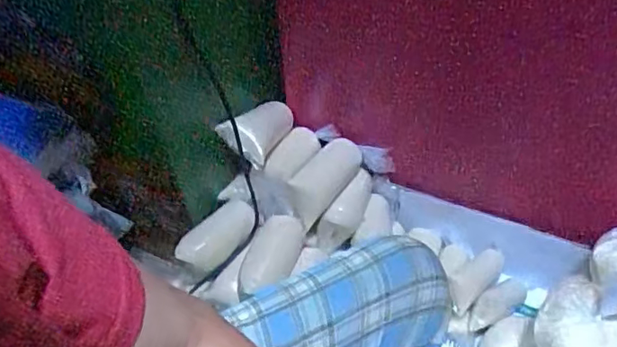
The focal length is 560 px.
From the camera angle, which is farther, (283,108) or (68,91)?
(283,108)

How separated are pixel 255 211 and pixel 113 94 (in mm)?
267

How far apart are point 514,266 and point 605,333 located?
0.292 meters

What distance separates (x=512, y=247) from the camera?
2.980 feet

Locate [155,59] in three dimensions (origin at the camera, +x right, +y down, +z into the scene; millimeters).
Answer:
(-207, -153, 751)

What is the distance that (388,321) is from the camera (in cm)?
49.9

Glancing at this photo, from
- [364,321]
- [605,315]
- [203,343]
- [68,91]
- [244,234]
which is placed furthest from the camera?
[244,234]

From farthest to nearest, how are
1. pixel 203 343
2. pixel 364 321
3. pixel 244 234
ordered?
pixel 244 234
pixel 364 321
pixel 203 343

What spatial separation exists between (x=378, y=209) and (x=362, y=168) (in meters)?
0.104

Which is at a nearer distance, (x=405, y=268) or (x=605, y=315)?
(x=405, y=268)

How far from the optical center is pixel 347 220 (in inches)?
33.27

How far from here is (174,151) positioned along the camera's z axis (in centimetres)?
84.9

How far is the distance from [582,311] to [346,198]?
0.351 metres

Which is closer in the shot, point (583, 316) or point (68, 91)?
point (583, 316)

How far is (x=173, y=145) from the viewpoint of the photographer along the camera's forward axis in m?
0.844

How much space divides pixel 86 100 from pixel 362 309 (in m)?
0.515

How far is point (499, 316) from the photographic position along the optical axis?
33.80 inches

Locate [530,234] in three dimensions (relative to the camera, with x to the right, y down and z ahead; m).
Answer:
(0.346, 0.095, 0.869)

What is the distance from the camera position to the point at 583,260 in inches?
32.73

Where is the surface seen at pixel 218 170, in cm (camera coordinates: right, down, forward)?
(-13.9, -0.5, 85.4)

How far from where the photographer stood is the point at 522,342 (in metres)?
0.767

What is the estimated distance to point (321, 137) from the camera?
88.1 centimetres

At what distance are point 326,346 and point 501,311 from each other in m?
0.473
